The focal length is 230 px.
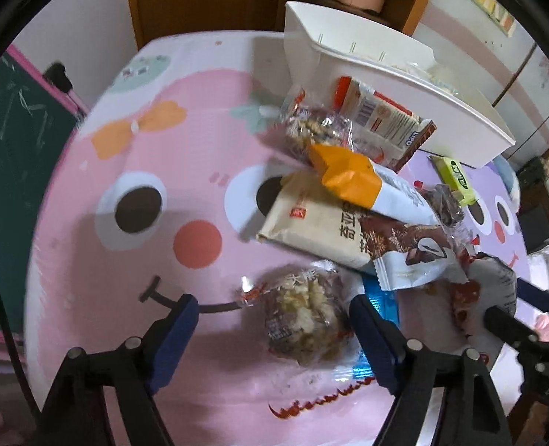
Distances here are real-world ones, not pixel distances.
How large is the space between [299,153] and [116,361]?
17.8 cm

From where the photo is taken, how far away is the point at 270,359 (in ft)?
0.394

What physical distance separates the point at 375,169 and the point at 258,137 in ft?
0.343

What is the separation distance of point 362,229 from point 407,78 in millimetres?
130

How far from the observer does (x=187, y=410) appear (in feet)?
0.322

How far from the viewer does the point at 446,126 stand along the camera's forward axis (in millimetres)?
172

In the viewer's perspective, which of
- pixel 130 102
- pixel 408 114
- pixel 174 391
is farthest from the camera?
pixel 130 102

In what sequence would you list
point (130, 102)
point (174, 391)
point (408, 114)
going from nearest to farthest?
point (174, 391) → point (408, 114) → point (130, 102)

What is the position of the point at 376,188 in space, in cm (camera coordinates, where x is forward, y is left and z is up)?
(12.7, -6.2, 2.1)

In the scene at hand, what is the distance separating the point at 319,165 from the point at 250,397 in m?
0.145

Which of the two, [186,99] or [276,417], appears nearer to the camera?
[276,417]

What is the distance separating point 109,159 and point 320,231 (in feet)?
0.652

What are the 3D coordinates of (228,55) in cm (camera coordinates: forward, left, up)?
(26.3, 6.6, 24.9)

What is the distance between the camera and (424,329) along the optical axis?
13.6 cm

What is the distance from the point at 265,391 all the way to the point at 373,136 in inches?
8.20

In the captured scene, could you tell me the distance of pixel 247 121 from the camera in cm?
19.9

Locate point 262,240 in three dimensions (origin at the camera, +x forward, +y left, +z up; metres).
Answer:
(0.152, 0.008, -0.012)

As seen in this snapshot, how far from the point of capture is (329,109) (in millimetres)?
166

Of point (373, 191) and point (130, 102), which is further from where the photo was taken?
point (130, 102)

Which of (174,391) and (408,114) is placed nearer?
(174,391)

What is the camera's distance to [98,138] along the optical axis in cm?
17.7

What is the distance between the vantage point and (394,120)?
0.148 metres

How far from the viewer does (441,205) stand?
0.531 ft
